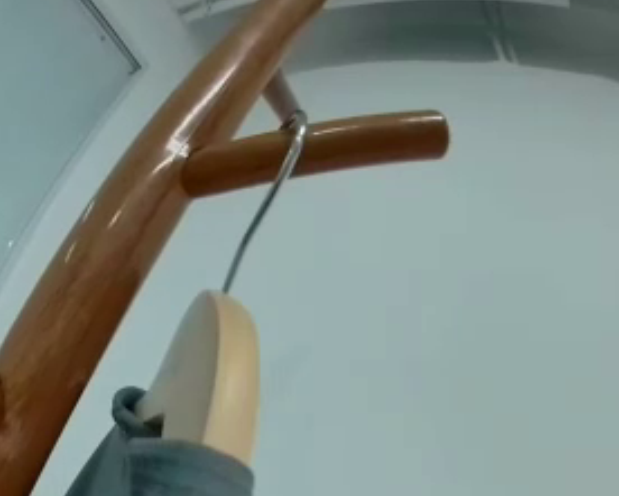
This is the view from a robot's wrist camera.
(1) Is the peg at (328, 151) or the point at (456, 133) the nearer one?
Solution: the peg at (328, 151)
